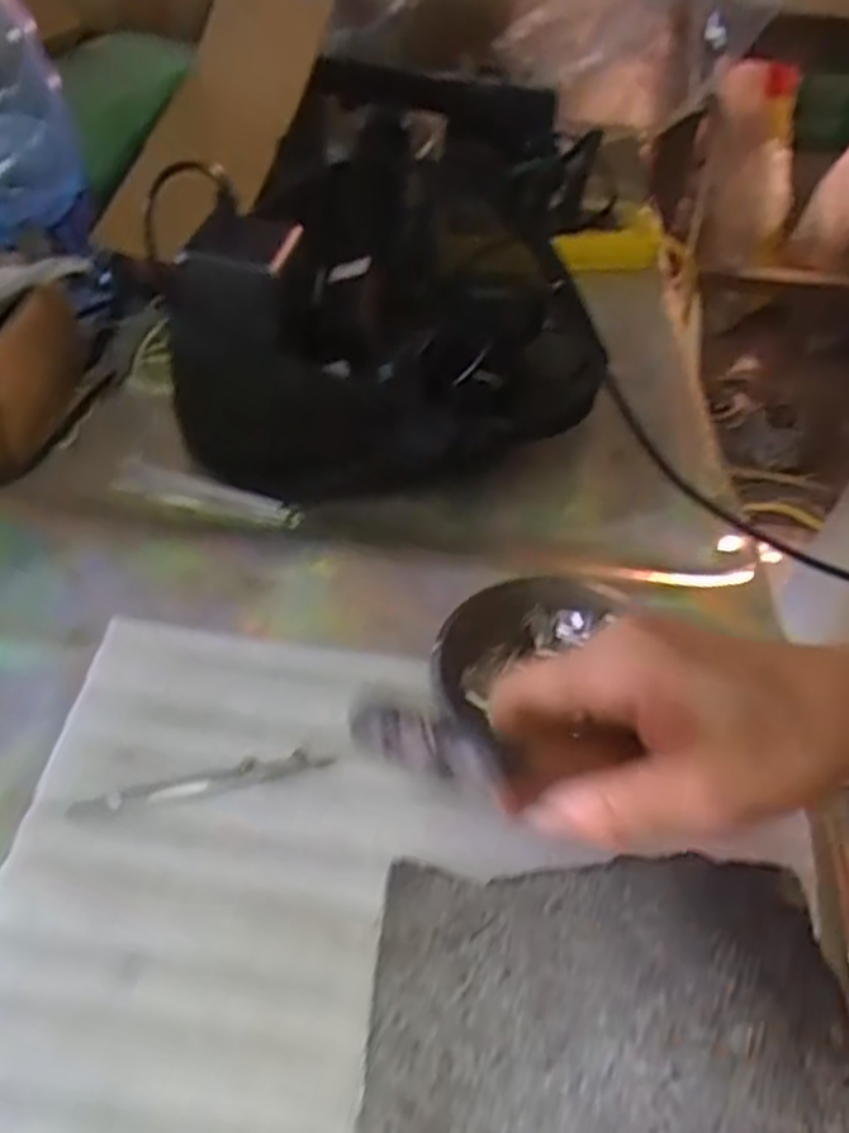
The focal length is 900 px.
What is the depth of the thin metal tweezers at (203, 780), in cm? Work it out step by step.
Edges: (68, 817), (334, 755)
Physical size across the view ~ 11.5 cm
Apparent size = sqrt((334 - 68)**2 + (817 - 755)**2) = 273 px
Depth = focal length * physical size / apparent size = 900 * 11.5 / 273 = 37.9 cm
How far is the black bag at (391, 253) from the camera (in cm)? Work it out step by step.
Edges: (350, 58), (350, 499)
Physical size across the view ~ 29.4 cm
Apparent size = 499 - 58 = 441 px
Depth = focal length * physical size / apparent size = 900 * 29.4 / 441 = 60.0 cm
